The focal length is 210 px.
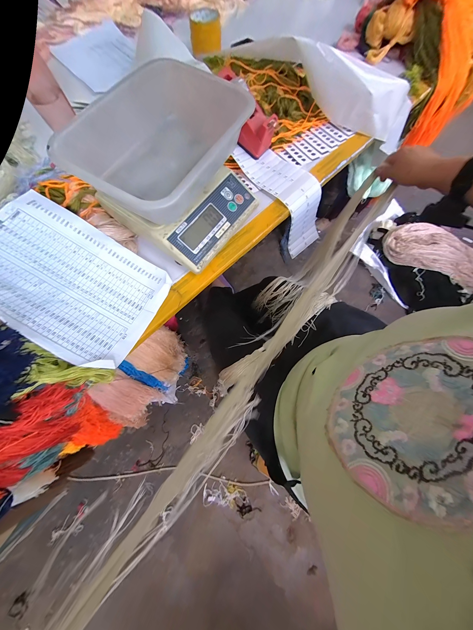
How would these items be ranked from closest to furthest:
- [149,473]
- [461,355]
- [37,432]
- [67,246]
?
[461,355]
[37,432]
[67,246]
[149,473]

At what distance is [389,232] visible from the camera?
3.407 feet

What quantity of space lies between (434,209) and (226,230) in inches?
15.00

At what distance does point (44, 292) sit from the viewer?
0.33 m

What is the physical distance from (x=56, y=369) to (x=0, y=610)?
1032 millimetres

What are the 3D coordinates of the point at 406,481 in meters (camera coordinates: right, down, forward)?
(0.119, 0.117, 0.146)

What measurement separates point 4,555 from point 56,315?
3.273ft

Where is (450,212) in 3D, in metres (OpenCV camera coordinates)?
(0.381, -0.183, 0.373)

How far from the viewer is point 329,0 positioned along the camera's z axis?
74.5 cm

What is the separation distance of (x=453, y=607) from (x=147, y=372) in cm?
55.7

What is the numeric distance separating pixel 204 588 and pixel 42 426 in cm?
98.4

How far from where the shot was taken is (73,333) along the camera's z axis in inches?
12.58

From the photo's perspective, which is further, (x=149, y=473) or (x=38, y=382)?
(x=149, y=473)

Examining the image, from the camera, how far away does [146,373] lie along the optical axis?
1.793 ft

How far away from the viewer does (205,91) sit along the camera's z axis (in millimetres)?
368

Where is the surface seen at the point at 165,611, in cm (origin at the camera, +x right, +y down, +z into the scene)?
(-25.3, 105.5, 74.5)

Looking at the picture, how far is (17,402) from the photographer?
0.925ft

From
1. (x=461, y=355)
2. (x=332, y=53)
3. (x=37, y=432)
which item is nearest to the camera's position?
(x=461, y=355)

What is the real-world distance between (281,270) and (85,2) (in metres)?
1.14

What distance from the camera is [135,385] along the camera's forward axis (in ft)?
1.75

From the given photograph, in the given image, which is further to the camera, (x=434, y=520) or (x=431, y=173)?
(x=431, y=173)

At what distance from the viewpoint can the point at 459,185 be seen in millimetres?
344

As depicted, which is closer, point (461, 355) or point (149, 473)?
point (461, 355)
